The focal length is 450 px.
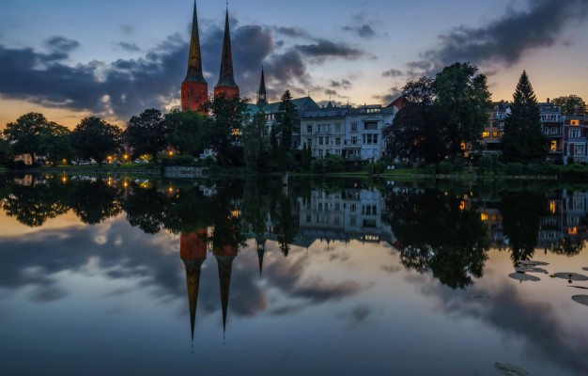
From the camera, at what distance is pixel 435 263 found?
11.7m

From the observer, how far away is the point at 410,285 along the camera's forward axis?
32.4 feet

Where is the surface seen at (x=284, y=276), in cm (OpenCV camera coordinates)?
(-24, 212, 1069)

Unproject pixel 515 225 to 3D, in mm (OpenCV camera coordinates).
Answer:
(9239, 1550, 18672)

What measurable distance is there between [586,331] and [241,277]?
6.75 m

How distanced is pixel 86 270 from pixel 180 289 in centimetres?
318

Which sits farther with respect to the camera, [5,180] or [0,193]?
[5,180]

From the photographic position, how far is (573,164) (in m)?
65.2

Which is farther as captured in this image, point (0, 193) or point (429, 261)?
point (0, 193)

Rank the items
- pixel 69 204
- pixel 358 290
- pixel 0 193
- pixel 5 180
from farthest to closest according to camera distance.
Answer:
pixel 5 180, pixel 0 193, pixel 69 204, pixel 358 290

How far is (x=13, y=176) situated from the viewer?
7544 cm

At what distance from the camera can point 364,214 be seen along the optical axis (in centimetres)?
2288

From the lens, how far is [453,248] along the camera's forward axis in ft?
44.4

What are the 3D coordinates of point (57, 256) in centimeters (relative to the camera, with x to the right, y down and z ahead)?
(-668, 192, 1263)

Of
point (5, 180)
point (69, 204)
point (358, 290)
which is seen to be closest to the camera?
point (358, 290)

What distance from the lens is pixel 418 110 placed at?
6775cm

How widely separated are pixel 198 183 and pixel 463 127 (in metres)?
42.3

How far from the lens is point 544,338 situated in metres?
7.05

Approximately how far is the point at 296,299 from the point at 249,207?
16.1 metres

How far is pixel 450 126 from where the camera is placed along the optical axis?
67188 millimetres

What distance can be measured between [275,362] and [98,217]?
17291 mm

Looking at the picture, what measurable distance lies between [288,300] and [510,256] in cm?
753

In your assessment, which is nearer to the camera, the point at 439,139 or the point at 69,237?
the point at 69,237
